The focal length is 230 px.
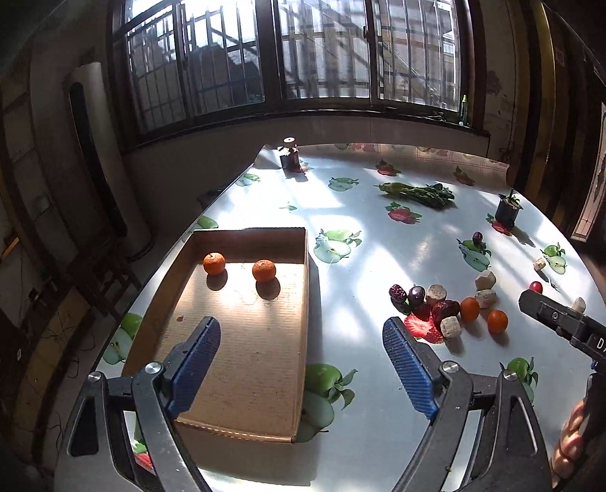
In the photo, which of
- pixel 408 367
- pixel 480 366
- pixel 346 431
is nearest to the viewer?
pixel 408 367

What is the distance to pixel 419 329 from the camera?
0.825 ft

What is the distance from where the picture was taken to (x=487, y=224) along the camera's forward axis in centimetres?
40.7

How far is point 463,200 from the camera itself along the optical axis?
0.491m

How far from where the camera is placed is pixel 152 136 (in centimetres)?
142.3

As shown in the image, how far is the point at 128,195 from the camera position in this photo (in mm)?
1449

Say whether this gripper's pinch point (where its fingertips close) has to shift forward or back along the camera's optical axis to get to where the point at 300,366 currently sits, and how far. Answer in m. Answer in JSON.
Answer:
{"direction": "forward", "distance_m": 0.098}

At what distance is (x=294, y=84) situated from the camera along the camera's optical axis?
1.169 metres

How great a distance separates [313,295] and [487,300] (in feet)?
0.814

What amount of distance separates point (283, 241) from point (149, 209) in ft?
6.304

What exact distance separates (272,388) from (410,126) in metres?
1.386

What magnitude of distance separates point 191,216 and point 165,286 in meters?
1.639

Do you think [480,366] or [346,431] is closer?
[346,431]

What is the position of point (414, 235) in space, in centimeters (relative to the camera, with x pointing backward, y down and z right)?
(-39.1, -3.6, 20.5)

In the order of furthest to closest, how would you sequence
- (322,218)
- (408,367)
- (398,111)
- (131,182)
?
(131,182) > (398,111) > (322,218) > (408,367)

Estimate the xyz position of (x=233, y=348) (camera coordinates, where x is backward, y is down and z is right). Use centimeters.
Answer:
(-24.9, 11.0, -8.0)

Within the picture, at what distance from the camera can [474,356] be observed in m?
0.206

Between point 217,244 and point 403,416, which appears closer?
point 403,416

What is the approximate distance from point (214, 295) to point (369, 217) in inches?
12.54

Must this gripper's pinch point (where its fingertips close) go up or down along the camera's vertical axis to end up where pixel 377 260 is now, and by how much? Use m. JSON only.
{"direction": "up", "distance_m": 0.025}

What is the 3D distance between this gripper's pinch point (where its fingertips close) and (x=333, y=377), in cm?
13.4

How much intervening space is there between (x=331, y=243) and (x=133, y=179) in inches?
77.98

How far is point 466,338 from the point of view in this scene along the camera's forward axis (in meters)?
0.227

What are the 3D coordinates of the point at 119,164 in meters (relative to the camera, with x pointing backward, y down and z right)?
(-1.302, -0.707, -1.425)

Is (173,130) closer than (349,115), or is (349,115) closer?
(349,115)

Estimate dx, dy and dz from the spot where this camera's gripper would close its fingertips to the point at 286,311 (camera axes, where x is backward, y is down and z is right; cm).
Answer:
(-15.8, 3.7, -2.0)

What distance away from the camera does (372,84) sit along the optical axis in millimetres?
1058
